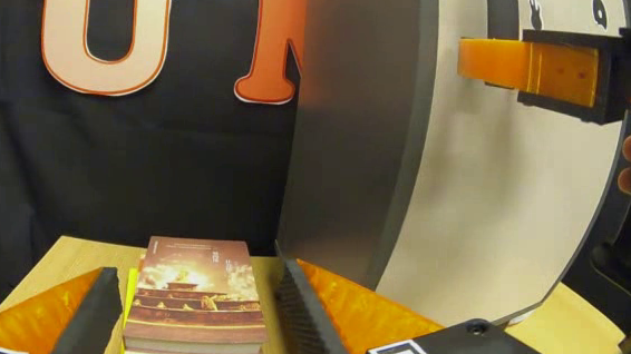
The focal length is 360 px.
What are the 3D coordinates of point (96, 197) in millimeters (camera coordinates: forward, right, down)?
(679, -472, 70)

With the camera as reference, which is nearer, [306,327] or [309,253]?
[306,327]

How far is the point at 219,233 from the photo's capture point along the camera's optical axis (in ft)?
2.547

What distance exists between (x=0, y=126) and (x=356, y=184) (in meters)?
0.762

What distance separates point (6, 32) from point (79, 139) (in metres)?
0.331

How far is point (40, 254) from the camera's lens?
71.8 centimetres

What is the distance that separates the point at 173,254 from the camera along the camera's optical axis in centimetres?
50.2

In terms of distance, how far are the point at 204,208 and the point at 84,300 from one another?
0.658 m

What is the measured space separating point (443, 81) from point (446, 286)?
0.225 meters

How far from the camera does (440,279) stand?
326mm

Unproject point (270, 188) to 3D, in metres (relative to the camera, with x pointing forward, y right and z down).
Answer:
(0.757, -0.095, 0.028)

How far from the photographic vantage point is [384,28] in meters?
0.284

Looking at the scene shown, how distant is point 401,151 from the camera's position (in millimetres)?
266

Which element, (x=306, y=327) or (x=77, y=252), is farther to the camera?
(x=77, y=252)

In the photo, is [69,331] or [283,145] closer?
[69,331]

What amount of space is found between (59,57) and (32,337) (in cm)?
71.2

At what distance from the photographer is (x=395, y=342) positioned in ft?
0.331

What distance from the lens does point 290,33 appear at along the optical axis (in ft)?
2.101

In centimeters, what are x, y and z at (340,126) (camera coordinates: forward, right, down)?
(39.1, 2.9, -6.1)

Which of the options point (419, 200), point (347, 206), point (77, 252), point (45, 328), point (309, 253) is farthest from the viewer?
point (77, 252)

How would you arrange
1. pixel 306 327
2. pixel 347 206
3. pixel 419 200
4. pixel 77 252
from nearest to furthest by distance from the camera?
pixel 306 327
pixel 419 200
pixel 347 206
pixel 77 252

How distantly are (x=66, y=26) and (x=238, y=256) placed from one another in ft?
1.996

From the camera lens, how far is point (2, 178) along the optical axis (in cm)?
59.6
